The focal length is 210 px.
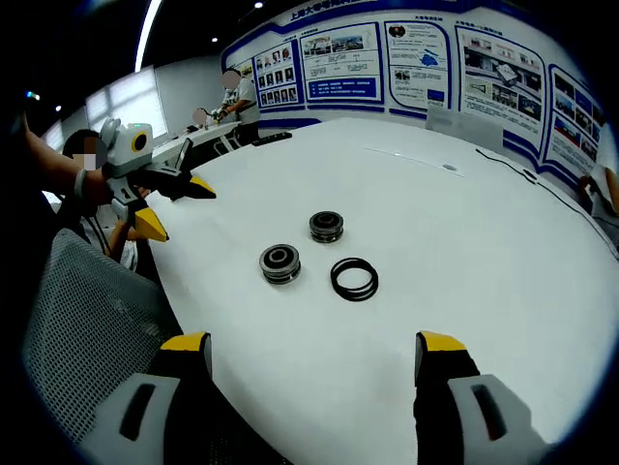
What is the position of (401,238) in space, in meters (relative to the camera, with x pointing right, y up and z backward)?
(0.110, 0.001, -0.238)

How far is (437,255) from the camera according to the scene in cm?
21.0

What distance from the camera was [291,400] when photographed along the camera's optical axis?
4.55 inches

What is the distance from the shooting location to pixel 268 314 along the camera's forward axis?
0.176 metres

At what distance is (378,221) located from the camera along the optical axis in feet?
0.882

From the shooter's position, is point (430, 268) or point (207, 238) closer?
point (430, 268)

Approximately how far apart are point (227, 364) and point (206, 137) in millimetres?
2038

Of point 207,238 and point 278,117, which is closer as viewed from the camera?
point 207,238

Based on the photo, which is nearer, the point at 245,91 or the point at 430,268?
the point at 430,268

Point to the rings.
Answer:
[354, 278]

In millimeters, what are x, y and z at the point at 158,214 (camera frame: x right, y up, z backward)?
(-350, 57, -362)

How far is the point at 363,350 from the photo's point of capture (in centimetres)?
14.3

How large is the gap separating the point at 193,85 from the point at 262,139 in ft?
13.685

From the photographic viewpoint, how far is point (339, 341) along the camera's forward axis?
15.2cm

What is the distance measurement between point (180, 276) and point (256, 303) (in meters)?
0.119

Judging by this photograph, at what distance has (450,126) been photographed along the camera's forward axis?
2.431ft

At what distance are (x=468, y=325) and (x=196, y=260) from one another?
320 millimetres

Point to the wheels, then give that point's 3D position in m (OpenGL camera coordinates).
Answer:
[280,263], at (-0.032, -0.023, -0.198)

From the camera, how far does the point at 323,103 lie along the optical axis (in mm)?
2271
